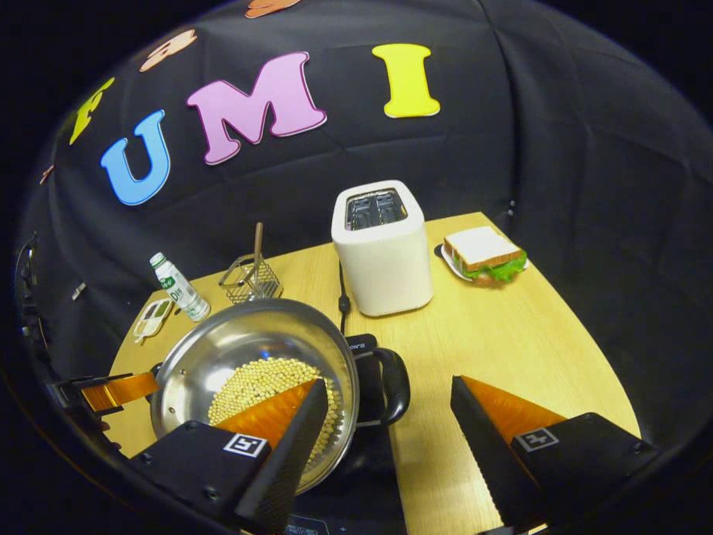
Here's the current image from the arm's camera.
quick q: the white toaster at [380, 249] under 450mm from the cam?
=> Yes.
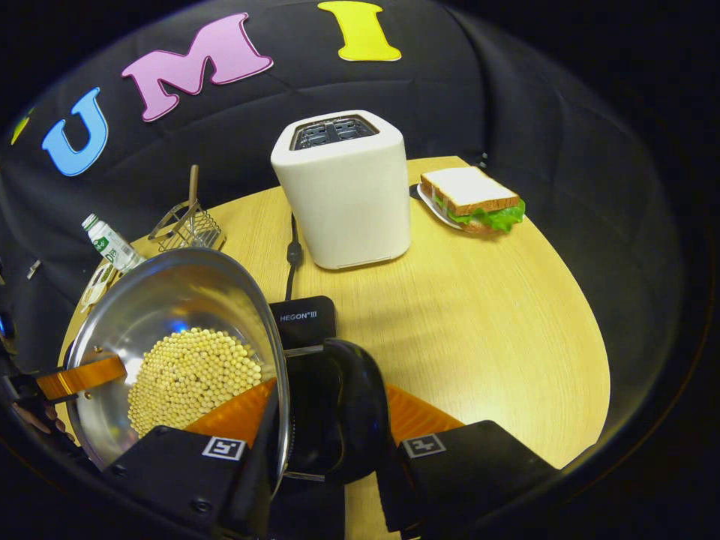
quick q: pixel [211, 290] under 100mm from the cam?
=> No.
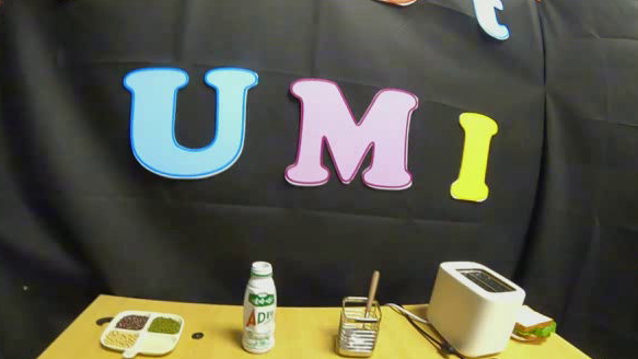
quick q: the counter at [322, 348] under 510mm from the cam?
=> No.
